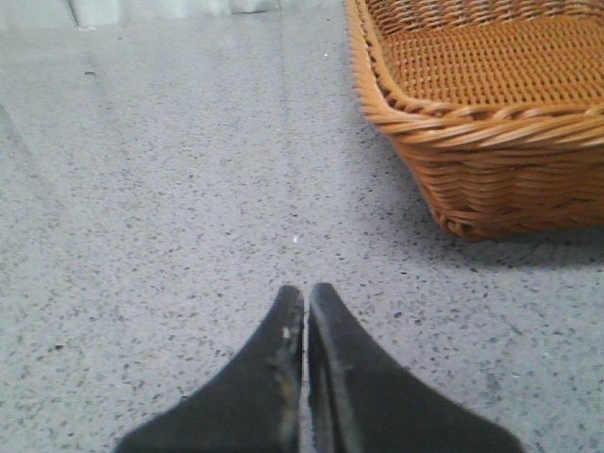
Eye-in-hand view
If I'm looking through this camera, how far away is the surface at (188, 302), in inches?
I'd estimate 7 inches.

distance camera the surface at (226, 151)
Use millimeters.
Roughly 292 millimeters.

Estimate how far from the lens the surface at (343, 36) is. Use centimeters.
47 centimeters or so.

